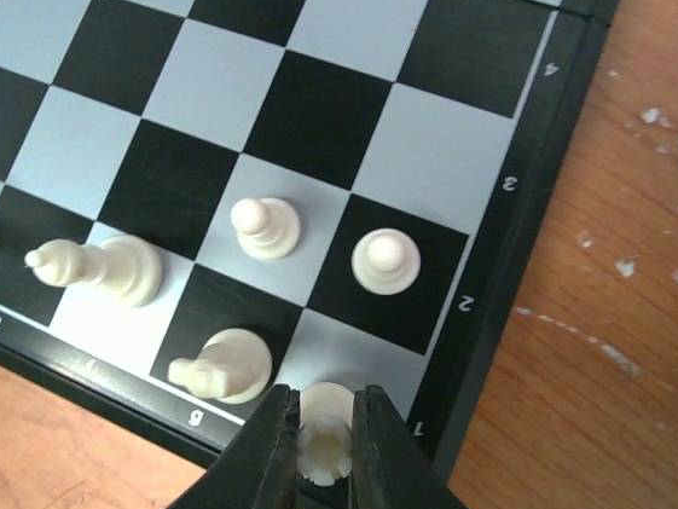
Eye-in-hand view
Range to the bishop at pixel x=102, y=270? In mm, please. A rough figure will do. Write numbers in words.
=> One hundred six millimetres.
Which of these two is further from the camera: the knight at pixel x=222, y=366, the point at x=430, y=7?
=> The point at x=430, y=7.
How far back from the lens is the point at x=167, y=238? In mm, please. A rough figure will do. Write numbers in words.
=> One hundred twenty-four millimetres.
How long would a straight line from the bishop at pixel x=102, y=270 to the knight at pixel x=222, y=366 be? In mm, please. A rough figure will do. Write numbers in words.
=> Thirty-nine millimetres.
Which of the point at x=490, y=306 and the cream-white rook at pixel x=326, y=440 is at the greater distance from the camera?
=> The point at x=490, y=306.
